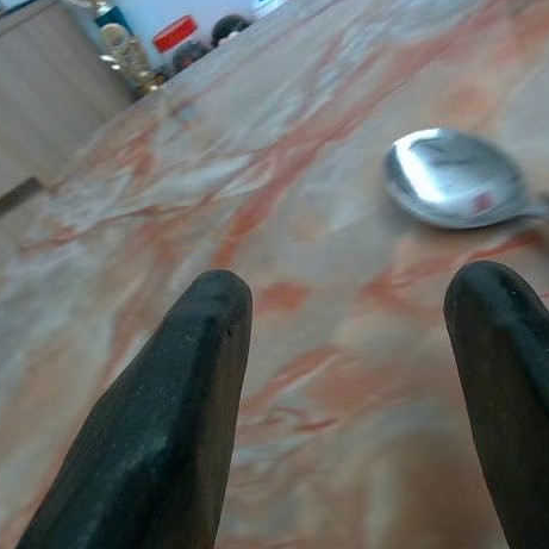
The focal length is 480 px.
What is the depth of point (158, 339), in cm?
7.2
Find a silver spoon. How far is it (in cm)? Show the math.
Position in the image: (449, 179)
Edge pixels: (386, 178), (521, 178)
Span in pixels = 521 - 386 = 135 px
Real span: about 4.9 cm
Distance = focal length * real span / span in pixels = 480 * 4.9 / 135 = 17.4 cm
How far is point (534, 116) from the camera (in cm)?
20.3
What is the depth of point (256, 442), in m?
0.156
